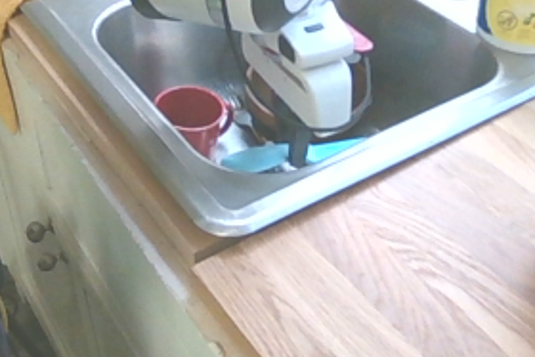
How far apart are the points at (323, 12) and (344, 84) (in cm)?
7.8
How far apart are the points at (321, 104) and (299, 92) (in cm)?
4.6
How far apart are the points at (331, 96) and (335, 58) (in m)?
0.039
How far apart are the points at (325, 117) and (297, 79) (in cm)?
5.8
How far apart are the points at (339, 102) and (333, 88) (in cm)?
1.7
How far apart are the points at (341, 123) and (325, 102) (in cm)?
3.3
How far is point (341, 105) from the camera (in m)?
0.766
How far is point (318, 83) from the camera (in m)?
0.749
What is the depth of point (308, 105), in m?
0.781
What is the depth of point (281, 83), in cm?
83.4
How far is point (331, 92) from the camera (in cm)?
75.6
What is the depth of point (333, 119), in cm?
76.9
